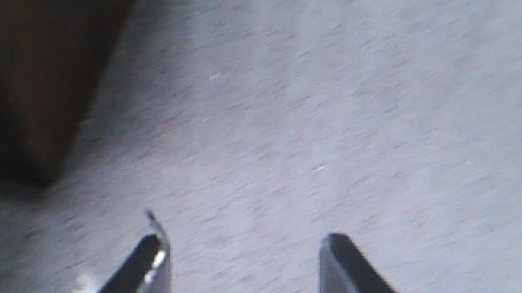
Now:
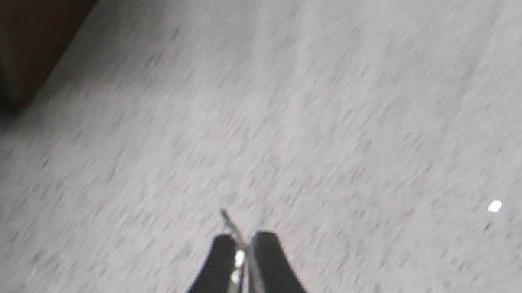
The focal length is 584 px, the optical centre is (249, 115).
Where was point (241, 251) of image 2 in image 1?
on the gripper
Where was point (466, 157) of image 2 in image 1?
[460, 234]
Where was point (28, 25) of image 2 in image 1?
[57, 113]
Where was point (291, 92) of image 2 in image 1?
[301, 160]
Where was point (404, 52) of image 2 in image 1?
[409, 112]
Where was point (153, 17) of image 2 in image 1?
[171, 71]
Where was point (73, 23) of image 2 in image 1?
[95, 85]
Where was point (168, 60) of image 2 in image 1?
[185, 122]
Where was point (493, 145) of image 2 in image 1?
[486, 220]
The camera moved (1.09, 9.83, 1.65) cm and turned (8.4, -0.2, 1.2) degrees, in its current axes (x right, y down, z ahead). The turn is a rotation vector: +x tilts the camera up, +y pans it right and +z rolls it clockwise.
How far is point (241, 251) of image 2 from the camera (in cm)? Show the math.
Same point in image 1: it moves with the camera, so can't triangulate
Estimated depth ≈ 10.6 cm
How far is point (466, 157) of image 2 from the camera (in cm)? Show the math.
Same point in image 1: (460, 234)
Lens distortion: small
Corrected for the turn = (460, 234) rotated by (-8.4, 0.2, -1.2) degrees = (475, 322)
Shift in y = 322 - 157 = 165 px
Pixels from centre = 322 - 115 = 207 px
Depth = (focal length × move down - pixels from centre × move ahead) / shift = (584 × 9.83 - 207 × 1.65) / 165 = (5740.72 - 341.55) / 165 = 5399.17 / 165 = 32.7 cm
